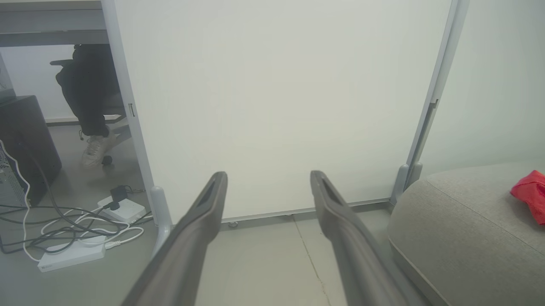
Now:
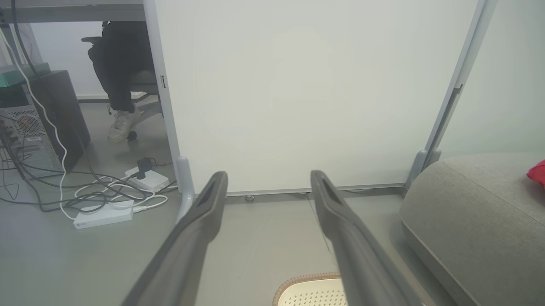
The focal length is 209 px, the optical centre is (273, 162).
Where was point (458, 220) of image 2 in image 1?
[447, 242]
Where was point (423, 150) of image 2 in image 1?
[405, 165]
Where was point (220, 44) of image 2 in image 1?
[191, 70]
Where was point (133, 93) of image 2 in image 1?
[106, 116]
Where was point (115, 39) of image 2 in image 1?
[85, 62]
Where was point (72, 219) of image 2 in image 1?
[36, 261]
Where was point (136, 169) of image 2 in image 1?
[109, 199]
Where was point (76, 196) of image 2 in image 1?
[42, 233]
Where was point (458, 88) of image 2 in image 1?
[434, 103]
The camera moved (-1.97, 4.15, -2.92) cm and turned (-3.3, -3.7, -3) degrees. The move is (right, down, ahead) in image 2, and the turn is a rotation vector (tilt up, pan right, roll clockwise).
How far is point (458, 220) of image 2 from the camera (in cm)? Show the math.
Match in image 1: (447, 242)
Lens distortion: too large to triangulate
Depth: about 47.5 cm
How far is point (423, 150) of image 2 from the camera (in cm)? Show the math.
Match in image 1: (405, 165)
Lens distortion: small
Corrected for the turn = (405, 165) rotated by (3.3, 3.7, 3) degrees = (425, 160)
Parallax in y = 160 - 150 = 10 px
Pixels from centre = 160 - 162 = -2 px
Depth = (focal length * move down - pixels from centre * move ahead) / parallax = (209 * 4.15 - (-2) * (-2.92)) / 10 = (867.35 - 5.84) / 10 = 861.51 / 10 = 86.2 cm
